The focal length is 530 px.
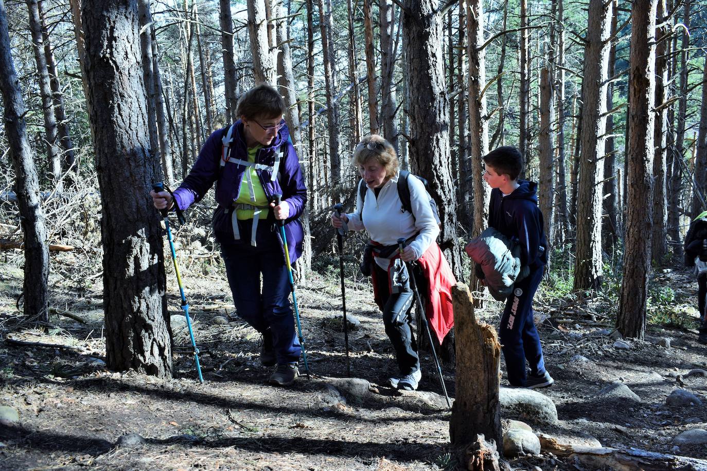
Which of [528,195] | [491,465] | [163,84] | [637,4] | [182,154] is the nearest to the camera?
[491,465]

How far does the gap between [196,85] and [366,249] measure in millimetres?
35183

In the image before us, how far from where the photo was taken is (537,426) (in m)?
4.04

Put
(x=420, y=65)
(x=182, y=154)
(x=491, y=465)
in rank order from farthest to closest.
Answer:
(x=182, y=154), (x=420, y=65), (x=491, y=465)

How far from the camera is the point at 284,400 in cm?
396

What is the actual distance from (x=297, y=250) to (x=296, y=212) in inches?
14.4

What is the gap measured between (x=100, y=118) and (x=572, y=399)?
4682 mm

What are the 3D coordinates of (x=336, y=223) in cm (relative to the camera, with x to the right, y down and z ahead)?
(-15, -10, 454)

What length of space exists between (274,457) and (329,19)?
1732 centimetres

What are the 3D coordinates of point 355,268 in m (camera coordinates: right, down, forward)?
(0.04, 0.72, 11.65)

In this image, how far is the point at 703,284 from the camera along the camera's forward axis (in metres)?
7.60

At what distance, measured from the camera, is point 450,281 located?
4.56 m

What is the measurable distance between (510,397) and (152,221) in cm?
306

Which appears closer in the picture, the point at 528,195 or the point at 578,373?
the point at 528,195

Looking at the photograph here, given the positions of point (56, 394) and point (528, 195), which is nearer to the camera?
point (56, 394)

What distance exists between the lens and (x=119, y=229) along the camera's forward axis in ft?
12.3

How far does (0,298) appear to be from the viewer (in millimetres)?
6141

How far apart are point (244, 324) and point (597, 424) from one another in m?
3.88

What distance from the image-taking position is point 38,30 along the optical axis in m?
10.7

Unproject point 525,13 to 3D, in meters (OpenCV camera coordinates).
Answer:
(4.31, -5.59, 13.27)

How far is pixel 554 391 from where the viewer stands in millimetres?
5145

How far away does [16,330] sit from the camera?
4953mm

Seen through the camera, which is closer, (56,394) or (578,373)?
(56,394)
